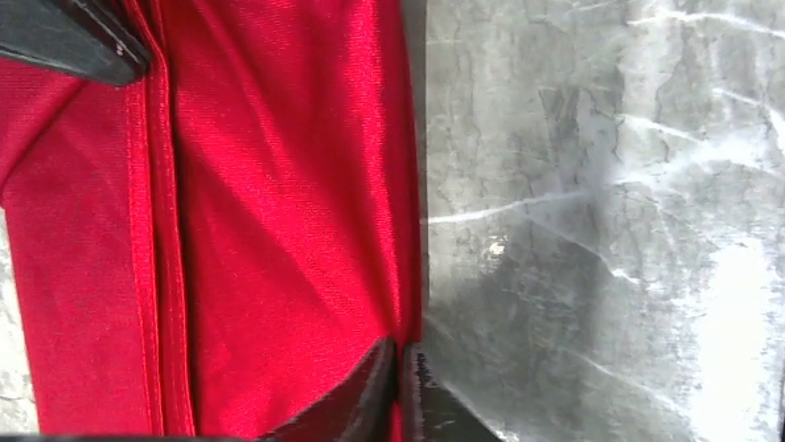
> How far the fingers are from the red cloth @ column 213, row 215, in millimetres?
Estimated at 75 mm.
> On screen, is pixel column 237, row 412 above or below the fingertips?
Pixel column 237, row 412 appears below the fingertips in the picture.
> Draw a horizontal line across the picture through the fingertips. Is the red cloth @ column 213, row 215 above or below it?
In the picture, the red cloth @ column 213, row 215 is above the fingertips.
